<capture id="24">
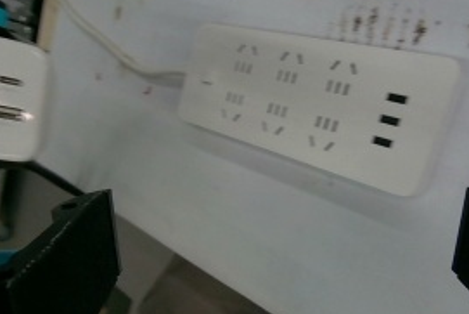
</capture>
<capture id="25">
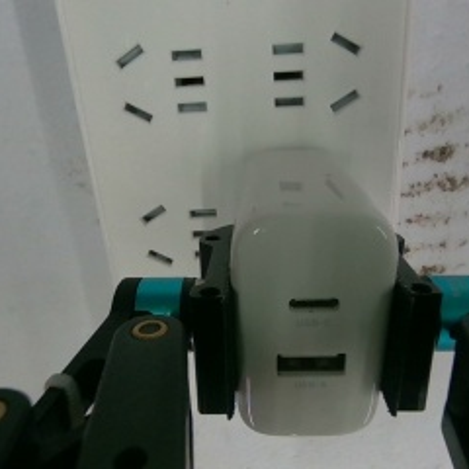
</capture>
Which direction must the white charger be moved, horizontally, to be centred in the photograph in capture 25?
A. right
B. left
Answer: B.
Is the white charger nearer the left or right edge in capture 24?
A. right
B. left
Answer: B.
